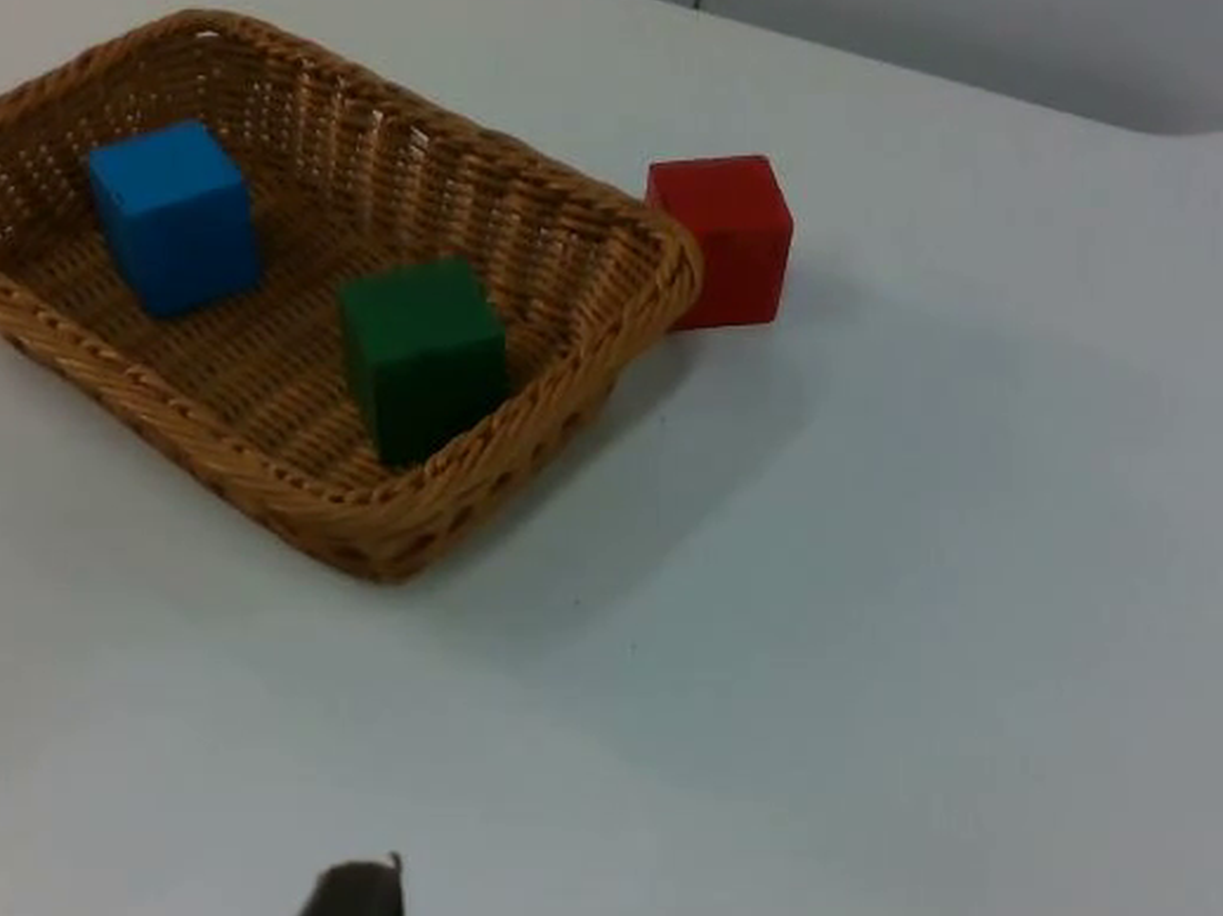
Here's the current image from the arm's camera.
**Question:** Is the blue cube at column 171, row 192's width under 10cm? Yes or no?
**Answer:** Yes.

**Question:** Can you tell how far the blue cube at column 171, row 192 is from the camera (centimetres)? Tell me briefly.
**Answer:** Around 55.8cm.

